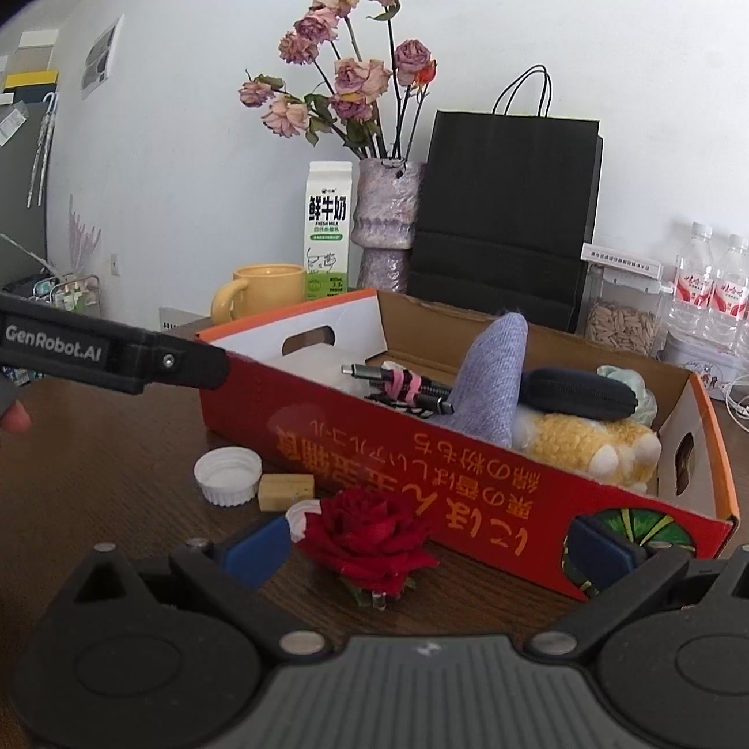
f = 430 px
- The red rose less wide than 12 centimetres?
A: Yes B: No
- A: Yes
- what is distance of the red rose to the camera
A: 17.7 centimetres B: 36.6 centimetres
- A: 17.7 centimetres
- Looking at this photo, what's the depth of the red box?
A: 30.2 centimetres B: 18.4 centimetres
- B: 18.4 centimetres
